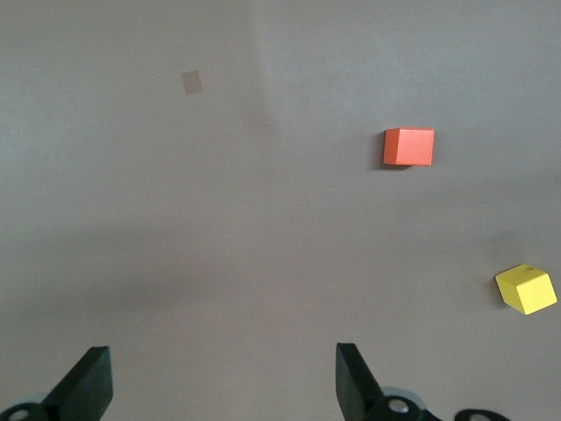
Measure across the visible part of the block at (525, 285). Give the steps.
Real size ≈ 6.8 cm
Opposite edges: (517, 266), (536, 311)
Size in pixels = √((536 - 517)² + (311 - 266)²) = 49 px
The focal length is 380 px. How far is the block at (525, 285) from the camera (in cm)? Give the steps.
Depth = focal length × real size / size in pixels = 380 × 6.8 / 49 = 52.7 cm
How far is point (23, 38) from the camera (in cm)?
51.5
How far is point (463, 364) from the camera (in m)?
0.611
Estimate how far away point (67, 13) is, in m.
0.511
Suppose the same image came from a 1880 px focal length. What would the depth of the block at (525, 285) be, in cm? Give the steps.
Depth = focal length × real size / size in pixels = 1880 × 6.8 / 49 = 260.9 cm
